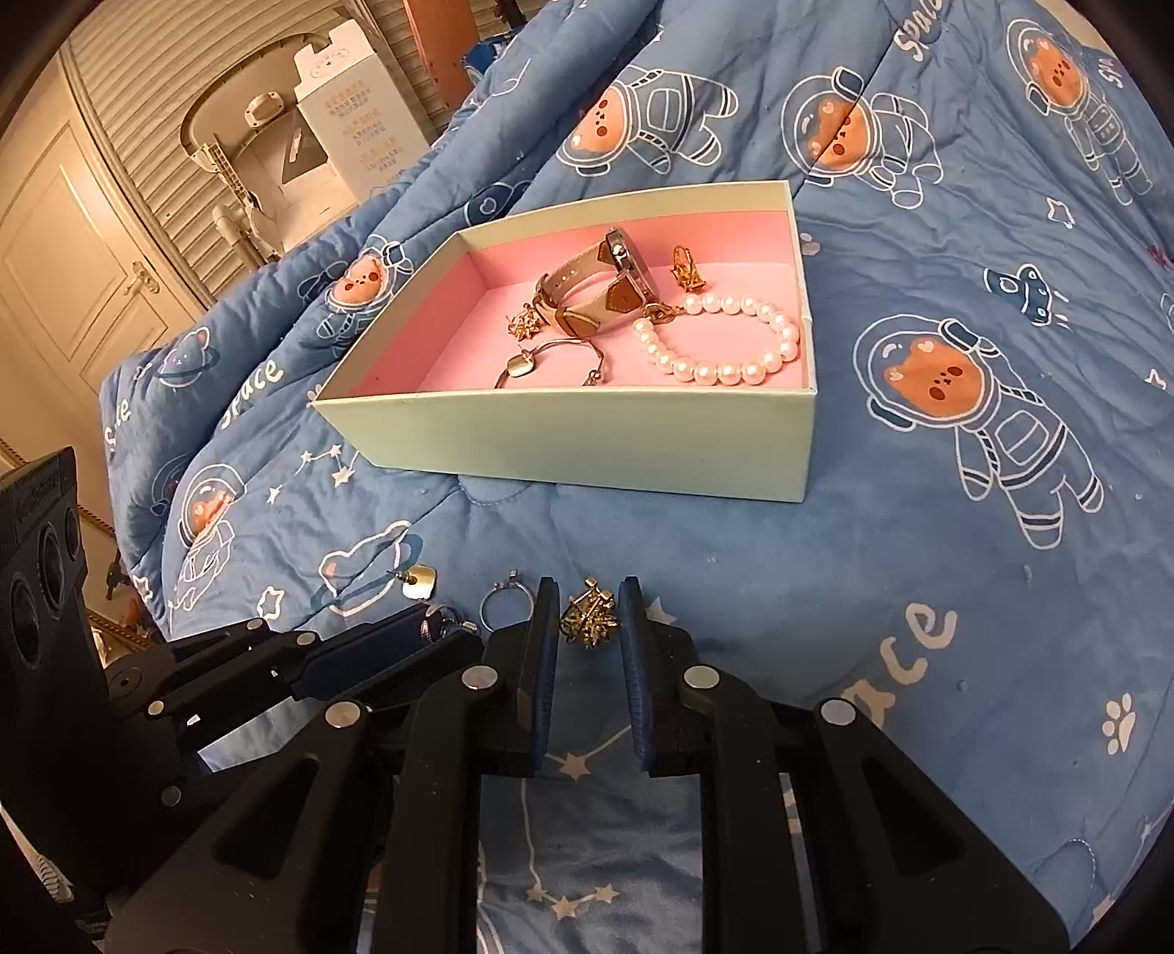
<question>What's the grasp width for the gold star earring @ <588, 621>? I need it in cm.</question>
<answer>1.5</answer>
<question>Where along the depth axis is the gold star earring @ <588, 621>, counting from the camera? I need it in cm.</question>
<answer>12.8</answer>
